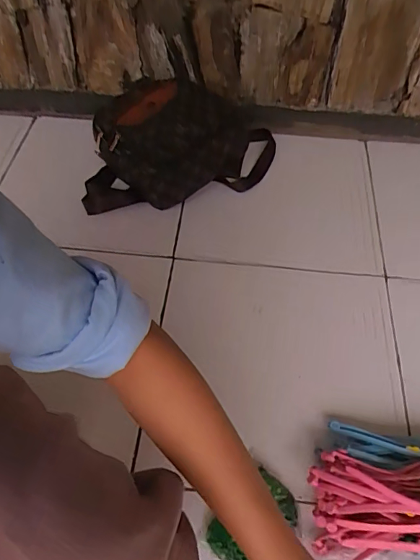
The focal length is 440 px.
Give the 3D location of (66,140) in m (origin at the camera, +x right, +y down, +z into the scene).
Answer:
(-0.333, -0.325, 1.029)

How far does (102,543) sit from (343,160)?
93.7 centimetres

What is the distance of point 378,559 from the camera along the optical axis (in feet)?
1.673

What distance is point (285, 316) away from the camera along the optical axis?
0.820m

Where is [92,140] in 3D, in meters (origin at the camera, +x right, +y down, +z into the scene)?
(-0.269, -0.319, 1.009)

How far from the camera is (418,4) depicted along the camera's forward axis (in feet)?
2.423

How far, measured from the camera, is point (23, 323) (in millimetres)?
254

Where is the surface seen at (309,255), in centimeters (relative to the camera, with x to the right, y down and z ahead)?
(19.0, -4.6, 84.7)

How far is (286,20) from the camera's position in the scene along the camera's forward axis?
2.702ft

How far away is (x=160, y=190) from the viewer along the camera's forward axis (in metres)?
0.839

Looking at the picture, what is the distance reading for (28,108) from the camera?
3.338 feet

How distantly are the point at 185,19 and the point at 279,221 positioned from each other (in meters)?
0.433

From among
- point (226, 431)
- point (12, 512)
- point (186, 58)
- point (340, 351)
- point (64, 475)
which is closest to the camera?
point (12, 512)

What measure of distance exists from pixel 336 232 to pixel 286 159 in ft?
0.763

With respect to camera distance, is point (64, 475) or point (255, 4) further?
point (255, 4)

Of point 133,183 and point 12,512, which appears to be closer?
point 12,512

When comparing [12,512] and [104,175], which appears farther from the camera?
[104,175]

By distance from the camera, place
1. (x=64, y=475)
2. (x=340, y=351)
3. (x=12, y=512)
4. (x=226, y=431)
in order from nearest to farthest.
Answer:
(x=12, y=512) < (x=64, y=475) < (x=226, y=431) < (x=340, y=351)

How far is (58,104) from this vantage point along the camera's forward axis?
1002mm

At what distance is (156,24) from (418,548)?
94.0 cm

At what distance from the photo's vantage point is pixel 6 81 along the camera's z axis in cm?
97.5

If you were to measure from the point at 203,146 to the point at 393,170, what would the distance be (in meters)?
0.475

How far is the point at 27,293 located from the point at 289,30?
791 millimetres
